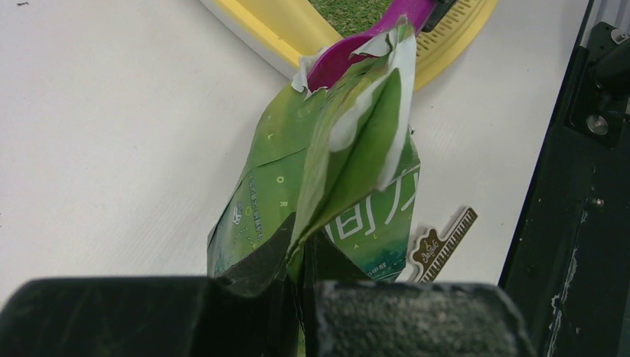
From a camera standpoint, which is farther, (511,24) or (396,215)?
(511,24)

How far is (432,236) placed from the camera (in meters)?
0.348

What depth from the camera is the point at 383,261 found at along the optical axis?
218mm

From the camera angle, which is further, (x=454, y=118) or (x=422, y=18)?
(x=454, y=118)

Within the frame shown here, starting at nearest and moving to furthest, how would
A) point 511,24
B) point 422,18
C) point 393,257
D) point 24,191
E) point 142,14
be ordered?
point 422,18 → point 393,257 → point 24,191 → point 142,14 → point 511,24

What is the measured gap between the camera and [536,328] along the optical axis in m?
0.344

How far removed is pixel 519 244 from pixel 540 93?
0.704 feet

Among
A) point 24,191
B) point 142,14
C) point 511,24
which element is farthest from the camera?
point 511,24

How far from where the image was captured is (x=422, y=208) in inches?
14.62

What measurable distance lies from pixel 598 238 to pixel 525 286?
115 millimetres

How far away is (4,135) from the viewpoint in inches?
13.39

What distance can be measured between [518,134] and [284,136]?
14.15 inches

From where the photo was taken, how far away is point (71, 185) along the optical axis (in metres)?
0.334

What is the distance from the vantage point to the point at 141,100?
1.211 feet

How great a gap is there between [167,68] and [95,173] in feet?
0.462

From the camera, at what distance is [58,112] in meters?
0.354

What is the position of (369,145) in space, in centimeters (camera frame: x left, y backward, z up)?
(-1.4, -8.3, 0.8)

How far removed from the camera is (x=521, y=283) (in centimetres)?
35.8

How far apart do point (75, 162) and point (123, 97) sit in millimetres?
85

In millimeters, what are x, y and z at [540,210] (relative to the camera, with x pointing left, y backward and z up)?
(-266, -386, -38)

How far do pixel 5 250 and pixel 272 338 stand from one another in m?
0.379

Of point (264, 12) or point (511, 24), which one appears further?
point (511, 24)

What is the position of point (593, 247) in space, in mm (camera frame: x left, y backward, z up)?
(-324, -378, -80)
